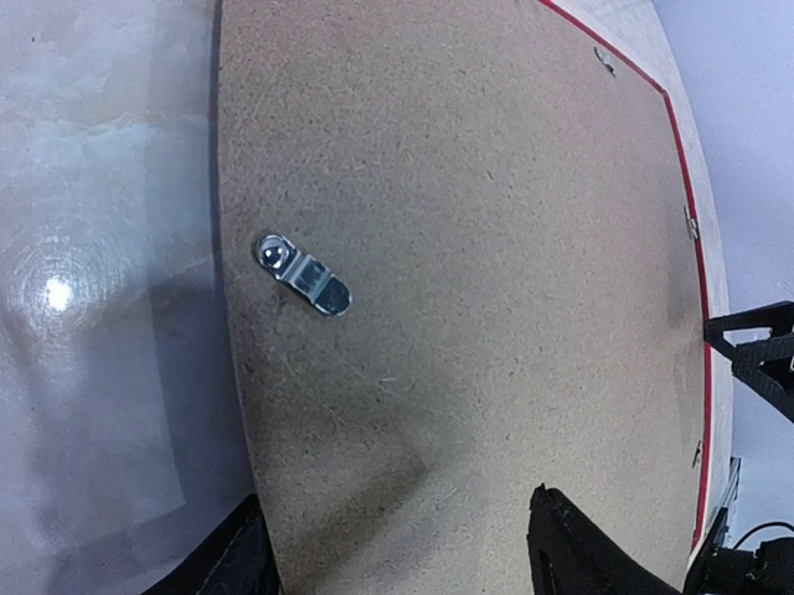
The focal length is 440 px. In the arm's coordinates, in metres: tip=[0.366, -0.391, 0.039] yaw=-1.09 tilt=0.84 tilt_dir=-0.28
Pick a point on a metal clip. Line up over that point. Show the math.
Metal clip: at (304, 277)
Spot straight below the gripper: (362, 496)
Offset right in the picture ~ -0.015 m
Offset up in the picture ~ 0.058 m
Picture right, in the arm's axes = (cos(yaw), sin(yaw)) = (cos(-1.09), sin(-1.09)) = (0.462, -0.887)
Picture up, in the arm's axes = (-sin(yaw), cos(yaw)) = (0.887, 0.462)
Move = offset right * picture right + offset up * picture up = -0.015 * (0.462, -0.887) + 0.058 * (0.887, 0.462) = (0.045, 0.040) m
New position = tip + move = (0.366, -0.391) + (0.045, 0.040) = (0.411, -0.351) m
Length of the move = sqrt(0.045**2 + 0.040**2) = 0.060 m
Lined up before moving (within 0.02 m)? 0.060 >= 0.02, so no
